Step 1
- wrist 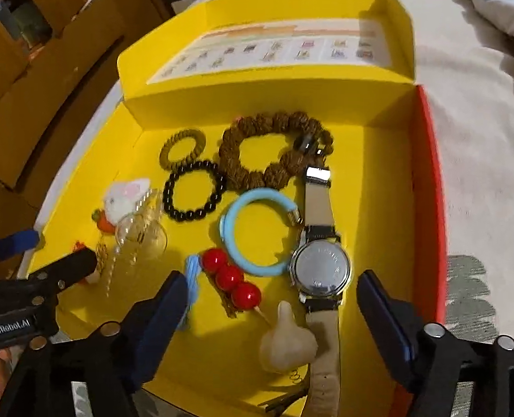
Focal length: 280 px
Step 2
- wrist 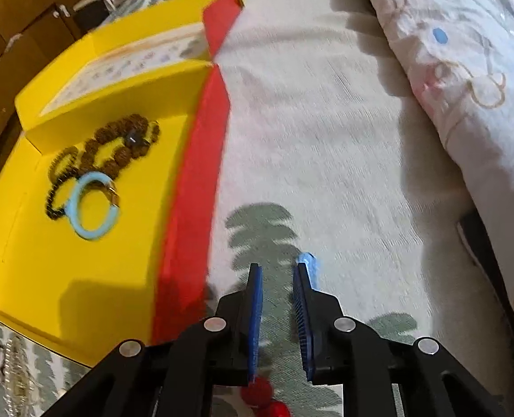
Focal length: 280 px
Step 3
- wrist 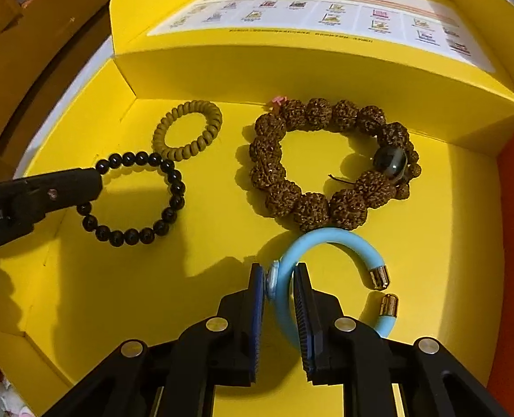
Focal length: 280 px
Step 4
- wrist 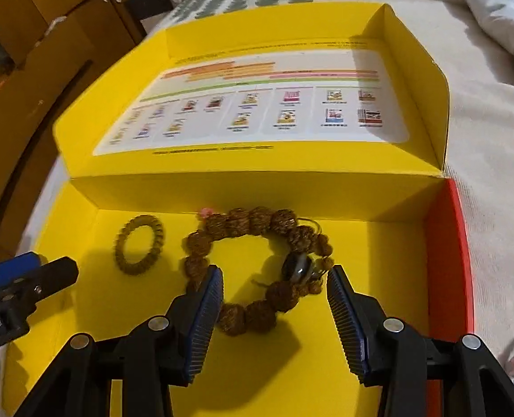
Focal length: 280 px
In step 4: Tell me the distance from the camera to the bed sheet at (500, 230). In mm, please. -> 150 millimetres
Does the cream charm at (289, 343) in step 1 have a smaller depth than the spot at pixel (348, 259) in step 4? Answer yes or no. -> Yes
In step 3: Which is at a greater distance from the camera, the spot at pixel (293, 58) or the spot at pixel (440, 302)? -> The spot at pixel (293, 58)
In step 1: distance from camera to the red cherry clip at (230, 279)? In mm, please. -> 176 millimetres
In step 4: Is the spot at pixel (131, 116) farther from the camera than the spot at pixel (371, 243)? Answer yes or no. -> Yes
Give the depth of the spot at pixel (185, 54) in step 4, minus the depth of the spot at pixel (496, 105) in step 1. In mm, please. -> 162 millimetres
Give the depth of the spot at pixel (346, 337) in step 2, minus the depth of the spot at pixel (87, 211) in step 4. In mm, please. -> -187 millimetres
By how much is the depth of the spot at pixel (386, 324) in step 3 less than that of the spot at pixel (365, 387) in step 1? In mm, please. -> 23 millimetres
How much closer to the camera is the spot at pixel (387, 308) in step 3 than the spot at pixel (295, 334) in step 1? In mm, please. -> 23 millimetres
